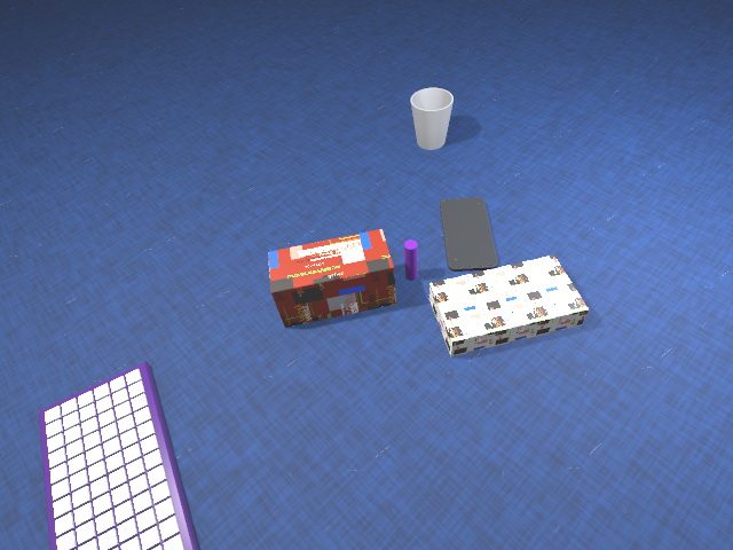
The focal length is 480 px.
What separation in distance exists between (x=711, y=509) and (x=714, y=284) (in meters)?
0.29

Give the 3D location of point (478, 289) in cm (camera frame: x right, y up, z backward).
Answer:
(13.9, -1.8, -59.7)

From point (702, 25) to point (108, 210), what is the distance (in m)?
1.25

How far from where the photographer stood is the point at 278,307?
1.950 feet

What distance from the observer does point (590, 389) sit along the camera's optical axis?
1.777 ft

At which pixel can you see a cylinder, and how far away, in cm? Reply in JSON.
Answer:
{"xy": [411, 259], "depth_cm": 62.6}

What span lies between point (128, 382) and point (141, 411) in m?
0.05

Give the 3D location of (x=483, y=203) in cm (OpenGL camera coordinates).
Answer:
(17.9, 10.9, -73.2)

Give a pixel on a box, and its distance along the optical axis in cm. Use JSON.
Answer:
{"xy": [505, 305], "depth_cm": 57.9}

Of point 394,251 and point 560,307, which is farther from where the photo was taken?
point 394,251

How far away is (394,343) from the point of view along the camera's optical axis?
1.972 ft

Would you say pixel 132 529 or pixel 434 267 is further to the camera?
pixel 434 267

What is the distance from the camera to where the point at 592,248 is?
669 mm

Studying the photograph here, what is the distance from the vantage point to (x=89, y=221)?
79.8cm

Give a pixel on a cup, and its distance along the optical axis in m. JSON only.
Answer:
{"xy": [431, 120], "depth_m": 0.785}

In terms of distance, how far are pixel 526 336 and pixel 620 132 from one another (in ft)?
1.53

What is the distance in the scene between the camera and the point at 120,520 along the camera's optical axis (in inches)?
18.90

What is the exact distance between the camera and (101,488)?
50.2 centimetres

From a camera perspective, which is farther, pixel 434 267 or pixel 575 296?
pixel 434 267

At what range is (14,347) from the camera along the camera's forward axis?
2.125 ft
